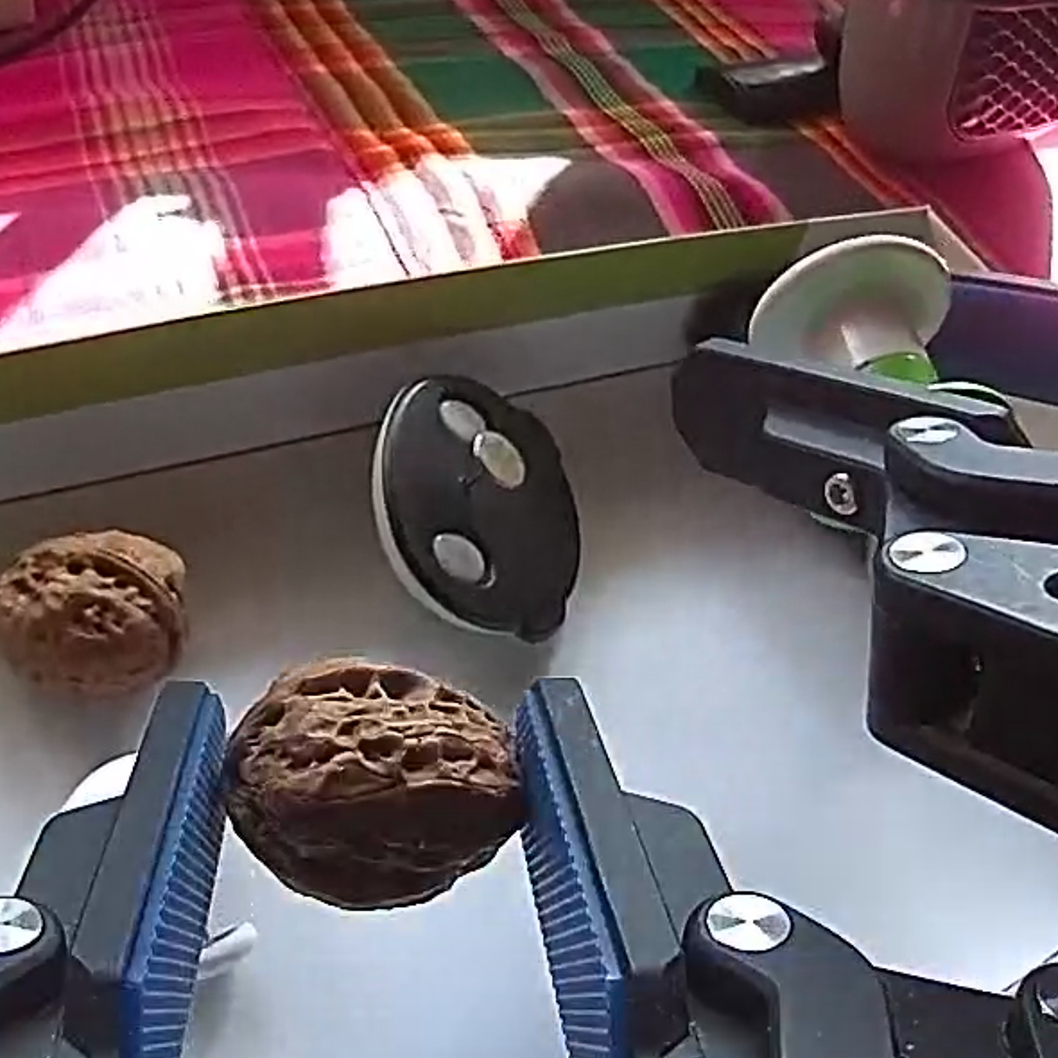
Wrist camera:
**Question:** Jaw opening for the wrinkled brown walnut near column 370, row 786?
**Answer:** about 29 mm

